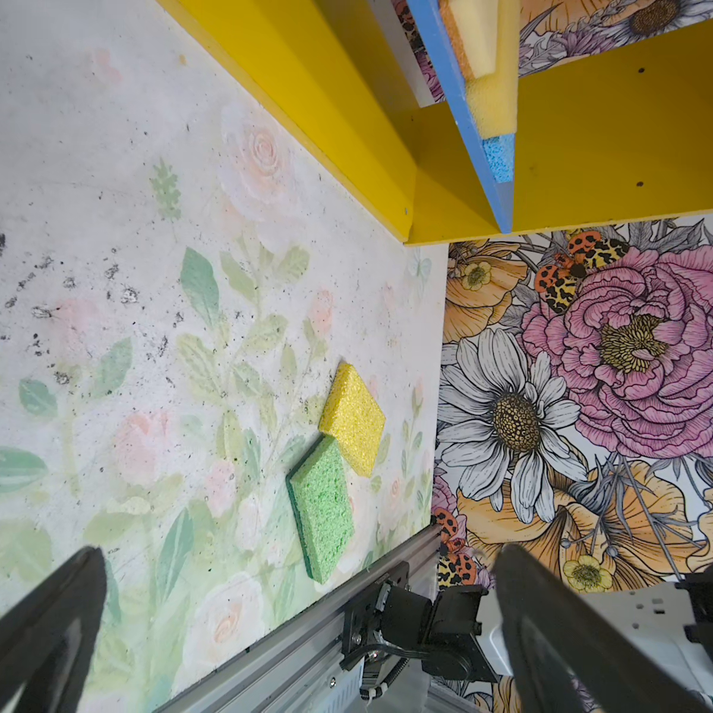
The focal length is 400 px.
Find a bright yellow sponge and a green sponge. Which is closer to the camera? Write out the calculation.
Bright yellow sponge: pixel (354, 417), depth ≈ 44.4 cm
Green sponge: pixel (318, 491), depth ≈ 37.9 cm
Comparison: 37.9 < 44.4
Closer: green sponge
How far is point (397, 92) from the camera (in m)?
0.528
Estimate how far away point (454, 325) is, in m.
0.858
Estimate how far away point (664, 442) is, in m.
0.648
